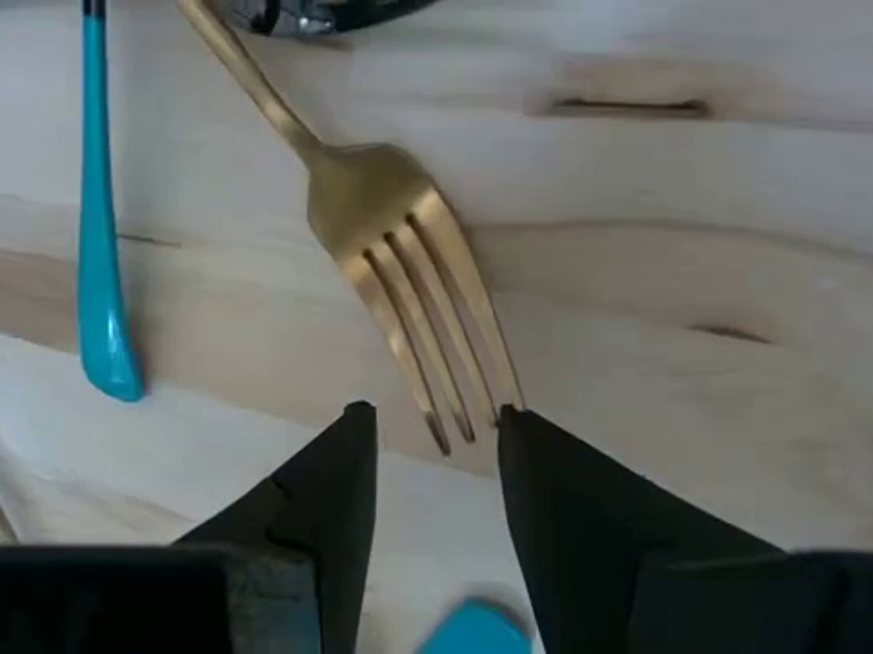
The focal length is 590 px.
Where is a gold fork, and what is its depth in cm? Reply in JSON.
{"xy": [382, 220], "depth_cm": 11.9}
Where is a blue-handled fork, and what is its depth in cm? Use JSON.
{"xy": [104, 335], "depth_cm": 15.4}
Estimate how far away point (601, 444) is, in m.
0.121
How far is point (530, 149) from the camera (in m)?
0.107
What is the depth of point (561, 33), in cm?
9.9
